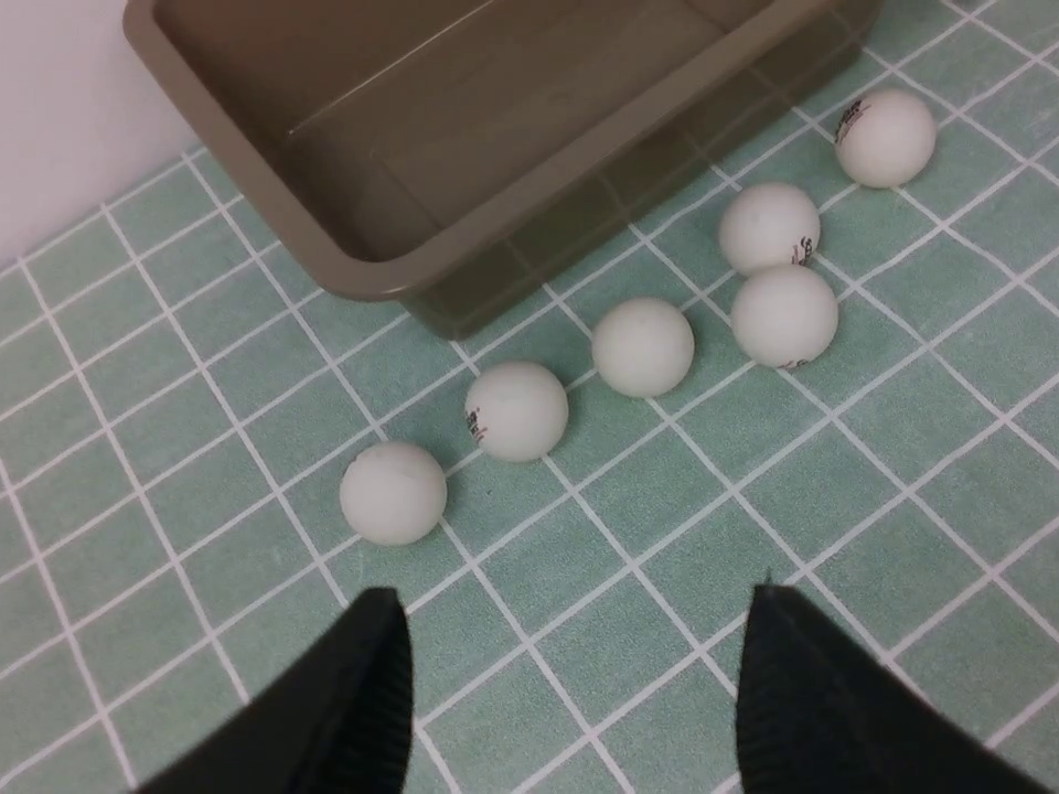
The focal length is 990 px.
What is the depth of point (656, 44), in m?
0.499
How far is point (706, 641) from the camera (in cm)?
35.0
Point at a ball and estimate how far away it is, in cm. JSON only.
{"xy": [884, 145], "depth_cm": 40.9}
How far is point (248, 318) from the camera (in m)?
0.457
